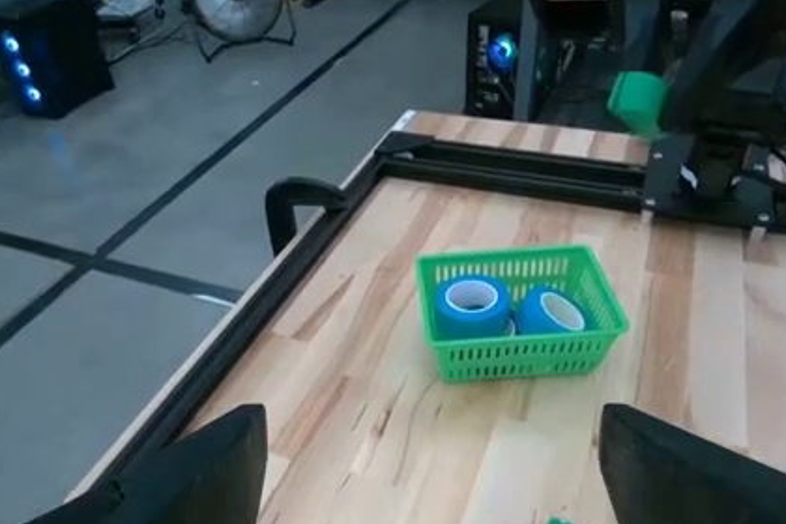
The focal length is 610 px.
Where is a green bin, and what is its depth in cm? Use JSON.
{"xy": [519, 362], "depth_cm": 47.6}
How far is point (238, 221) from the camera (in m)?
2.30
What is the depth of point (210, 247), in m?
2.18
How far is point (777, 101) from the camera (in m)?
0.53
